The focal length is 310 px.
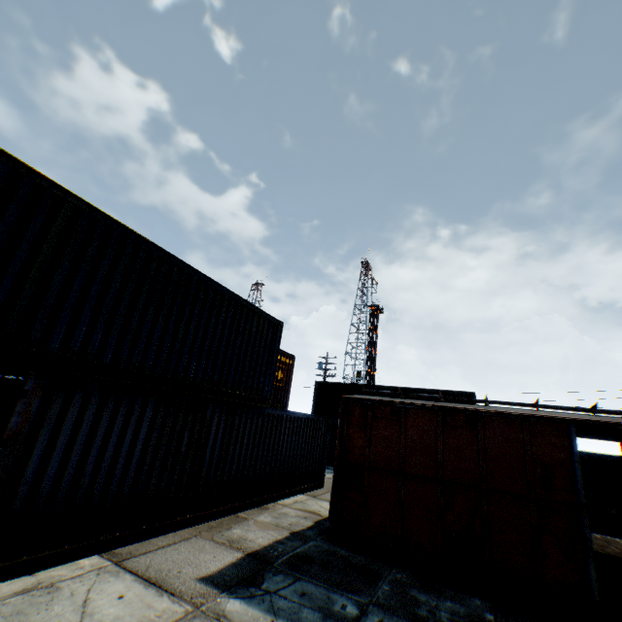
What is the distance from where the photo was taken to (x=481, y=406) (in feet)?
26.1

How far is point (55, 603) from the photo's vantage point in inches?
167

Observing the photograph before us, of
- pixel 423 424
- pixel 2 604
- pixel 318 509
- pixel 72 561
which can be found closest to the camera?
pixel 2 604

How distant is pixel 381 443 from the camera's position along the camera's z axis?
7.94 meters

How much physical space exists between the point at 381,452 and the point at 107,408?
623 centimetres

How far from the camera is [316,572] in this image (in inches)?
239

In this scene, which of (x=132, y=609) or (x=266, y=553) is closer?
(x=132, y=609)

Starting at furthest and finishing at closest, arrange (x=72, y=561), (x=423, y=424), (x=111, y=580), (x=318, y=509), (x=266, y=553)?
(x=318, y=509) > (x=423, y=424) > (x=266, y=553) > (x=72, y=561) > (x=111, y=580)

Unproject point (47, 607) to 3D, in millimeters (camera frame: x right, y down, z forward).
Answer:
(-3496, 3934, 4121)

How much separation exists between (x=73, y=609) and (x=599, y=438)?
15.1 m

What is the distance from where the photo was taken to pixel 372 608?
5.11m

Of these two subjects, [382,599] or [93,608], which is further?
[382,599]

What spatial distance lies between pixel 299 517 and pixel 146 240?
344 inches

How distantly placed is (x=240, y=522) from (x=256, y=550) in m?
1.76

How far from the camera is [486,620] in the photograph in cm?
521

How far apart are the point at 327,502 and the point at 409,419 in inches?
233

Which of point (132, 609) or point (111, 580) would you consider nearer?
point (132, 609)

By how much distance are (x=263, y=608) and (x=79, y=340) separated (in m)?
5.31

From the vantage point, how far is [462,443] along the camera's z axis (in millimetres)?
7195

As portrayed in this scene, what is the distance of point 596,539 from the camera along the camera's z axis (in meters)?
9.48

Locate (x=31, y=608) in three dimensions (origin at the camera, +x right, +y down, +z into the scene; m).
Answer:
(-3.65, 3.89, 4.07)

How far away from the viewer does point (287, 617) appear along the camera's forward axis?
4590 millimetres

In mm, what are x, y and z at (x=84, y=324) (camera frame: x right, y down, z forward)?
(-4087, 236, 5602)
